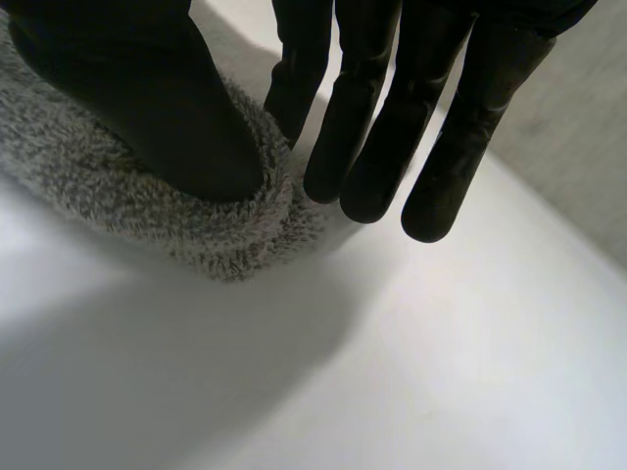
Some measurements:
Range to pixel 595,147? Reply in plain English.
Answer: In camera coordinates, pixel 595,147 has a depth of 53.2 centimeters.
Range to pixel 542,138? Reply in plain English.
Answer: In camera coordinates, pixel 542,138 has a depth of 56.5 centimeters.
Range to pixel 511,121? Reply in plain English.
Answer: In camera coordinates, pixel 511,121 has a depth of 58.1 centimeters.
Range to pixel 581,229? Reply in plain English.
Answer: In camera coordinates, pixel 581,229 has a depth of 56.8 centimeters.
